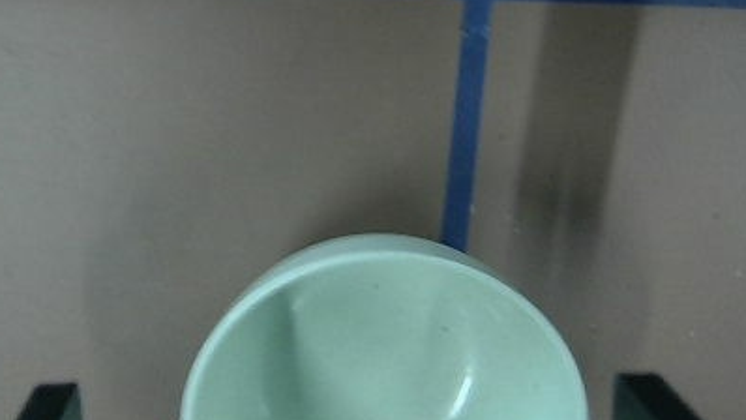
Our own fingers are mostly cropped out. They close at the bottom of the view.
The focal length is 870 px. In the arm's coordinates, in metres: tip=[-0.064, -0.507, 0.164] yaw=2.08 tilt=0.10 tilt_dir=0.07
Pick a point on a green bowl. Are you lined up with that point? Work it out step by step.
Green bowl: at (379, 389)
Going straight down, the gripper lands at: (331, 155)
Offset right in the image ≈ 0.018 m
Offset up in the image ≈ -0.096 m
Image right, in the arm's axes = (cos(yaw), sin(yaw)) = (cos(2.08), sin(2.08)) = (-0.487, 0.873)
Image up, in the arm's axes = (-sin(yaw), cos(yaw)) = (-0.873, -0.487)
Move = offset right * image right + offset up * image up = 0.018 * (-0.487, 0.873) + (-0.096) * (-0.873, -0.487) = (0.075, 0.062) m
Goal = tip + move = (-0.064, -0.507) + (0.075, 0.062) = (0.011, -0.445) m
Length of the move = sqrt(0.075^2 + 0.062^2) = 0.097 m
Lined up (within 0.02 m)? 0.097 >= 0.02, so no
